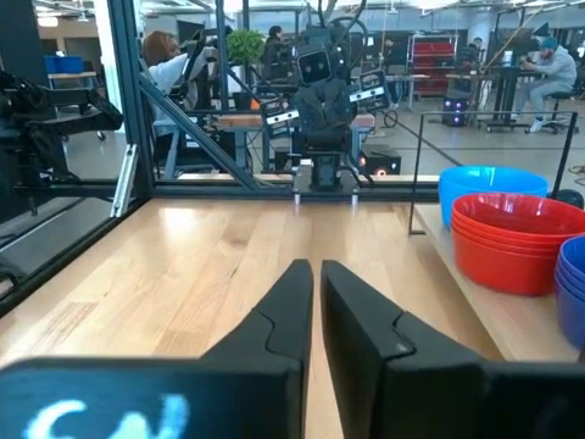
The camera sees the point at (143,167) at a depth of 713 millimeters.
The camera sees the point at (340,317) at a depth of 85 millimeters.
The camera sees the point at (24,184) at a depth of 732 millimeters.
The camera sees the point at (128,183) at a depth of 680 millimeters.
